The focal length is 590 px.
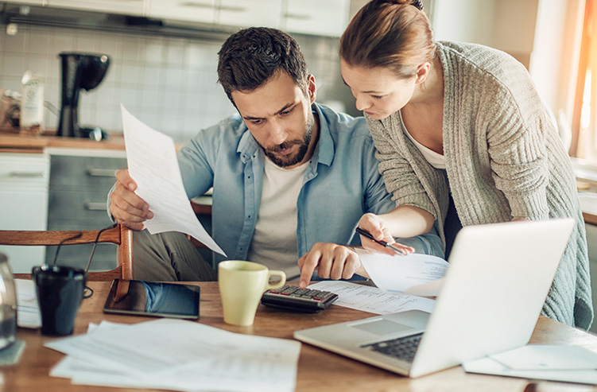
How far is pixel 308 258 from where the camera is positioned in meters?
1.12

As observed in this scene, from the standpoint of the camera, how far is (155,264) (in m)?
1.34

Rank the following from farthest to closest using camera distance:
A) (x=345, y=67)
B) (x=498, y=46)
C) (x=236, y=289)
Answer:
(x=498, y=46) → (x=345, y=67) → (x=236, y=289)

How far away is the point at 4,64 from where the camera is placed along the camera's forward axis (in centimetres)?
316

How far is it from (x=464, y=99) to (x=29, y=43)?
266cm

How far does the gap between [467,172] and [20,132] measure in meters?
2.32

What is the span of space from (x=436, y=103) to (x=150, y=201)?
0.72 metres

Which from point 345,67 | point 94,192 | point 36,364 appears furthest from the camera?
point 94,192

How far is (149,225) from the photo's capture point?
1.28 meters

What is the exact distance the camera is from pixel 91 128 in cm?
297

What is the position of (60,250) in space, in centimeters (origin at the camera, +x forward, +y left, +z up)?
(279, 112, -26)

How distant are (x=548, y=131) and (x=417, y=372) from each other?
3.04 feet

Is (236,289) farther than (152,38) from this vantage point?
No

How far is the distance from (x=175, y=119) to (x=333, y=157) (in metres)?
2.05

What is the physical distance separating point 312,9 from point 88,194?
158 cm

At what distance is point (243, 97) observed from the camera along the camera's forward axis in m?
1.48

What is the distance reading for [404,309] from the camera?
3.45ft

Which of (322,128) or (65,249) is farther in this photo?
(65,249)

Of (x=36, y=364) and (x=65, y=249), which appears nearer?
(x=36, y=364)

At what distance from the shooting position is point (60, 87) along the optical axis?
3250 mm

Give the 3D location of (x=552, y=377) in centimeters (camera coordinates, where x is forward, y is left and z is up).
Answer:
(79, -34, -24)

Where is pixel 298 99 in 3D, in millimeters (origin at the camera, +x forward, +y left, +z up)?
(1521, 0, 247)

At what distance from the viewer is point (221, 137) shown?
1.70m
